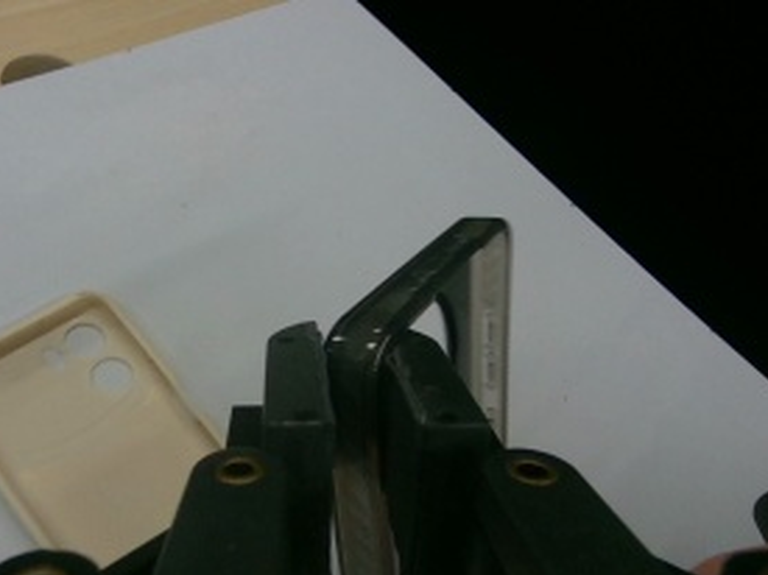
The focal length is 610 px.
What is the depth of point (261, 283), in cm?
32.0
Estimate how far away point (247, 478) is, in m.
0.070
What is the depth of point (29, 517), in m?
0.234
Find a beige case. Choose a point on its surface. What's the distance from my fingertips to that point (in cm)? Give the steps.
Where the fingertips would meet: pixel (349, 375), depth ≈ 11.4 cm
Beige case: pixel (82, 428), depth ≈ 25.7 cm
Ahead = object depth - fingertip depth = 25.7 - 11.4 = 14.3 cm
Right of the fingertips ≈ -10.1 cm
Down from the fingertips ≈ 3.2 cm
Total distance = sqrt(ahead^2 + right^2 + down^2) = sqrt(14.3^2 + (-10.1)^2 + 3.2^2) = 17.8 cm
